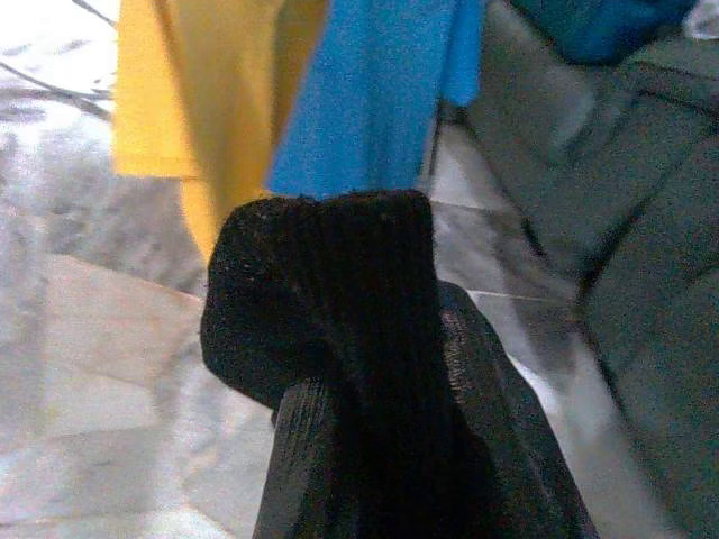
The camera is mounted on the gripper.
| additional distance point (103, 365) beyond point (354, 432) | 704 millimetres. |
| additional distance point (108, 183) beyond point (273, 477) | 949 millimetres. |
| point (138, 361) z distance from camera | 782 millimetres. |
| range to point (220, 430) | 731 millimetres. |
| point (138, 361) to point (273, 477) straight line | 821 millimetres. |
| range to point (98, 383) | 747 millimetres. |
